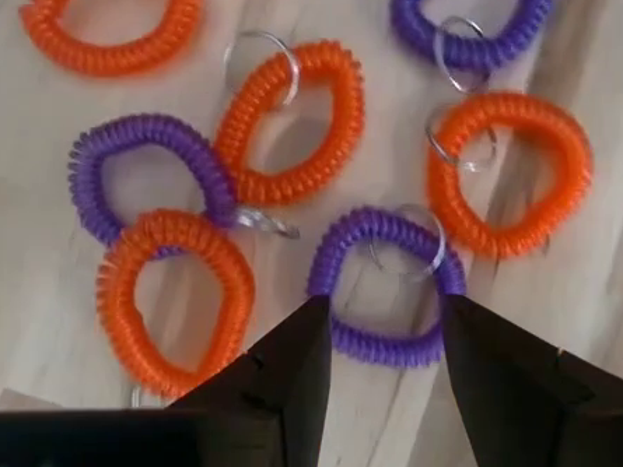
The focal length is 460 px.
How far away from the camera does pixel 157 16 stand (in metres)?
0.156

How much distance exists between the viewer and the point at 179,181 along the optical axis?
155 mm

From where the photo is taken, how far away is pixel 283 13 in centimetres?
15.4

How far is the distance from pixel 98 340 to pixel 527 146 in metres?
0.156

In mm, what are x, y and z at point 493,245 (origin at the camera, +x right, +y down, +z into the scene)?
(58, 4, 139)

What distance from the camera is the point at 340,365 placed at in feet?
0.486

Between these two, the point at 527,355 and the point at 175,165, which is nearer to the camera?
the point at 527,355

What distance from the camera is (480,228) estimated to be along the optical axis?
0.139 metres

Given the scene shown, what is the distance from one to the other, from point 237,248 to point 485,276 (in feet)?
0.263

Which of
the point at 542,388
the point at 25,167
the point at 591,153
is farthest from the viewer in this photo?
the point at 25,167

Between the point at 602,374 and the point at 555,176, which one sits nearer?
the point at 602,374

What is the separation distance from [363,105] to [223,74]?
0.049m

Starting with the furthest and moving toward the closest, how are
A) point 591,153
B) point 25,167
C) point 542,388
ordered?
point 25,167 > point 591,153 > point 542,388

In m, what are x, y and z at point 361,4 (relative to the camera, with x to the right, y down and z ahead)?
(0.017, -0.078, 0.152)

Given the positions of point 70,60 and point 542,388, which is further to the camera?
point 70,60

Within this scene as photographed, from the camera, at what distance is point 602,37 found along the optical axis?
0.145m

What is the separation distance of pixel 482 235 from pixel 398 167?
0.035 m

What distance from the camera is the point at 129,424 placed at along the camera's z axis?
35 mm

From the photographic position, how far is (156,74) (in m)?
0.157

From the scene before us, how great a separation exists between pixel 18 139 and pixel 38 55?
0.029 metres

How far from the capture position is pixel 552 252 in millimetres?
144

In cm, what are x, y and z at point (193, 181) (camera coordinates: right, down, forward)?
(-3.9, -1.7, 15.5)

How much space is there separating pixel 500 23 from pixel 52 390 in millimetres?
194
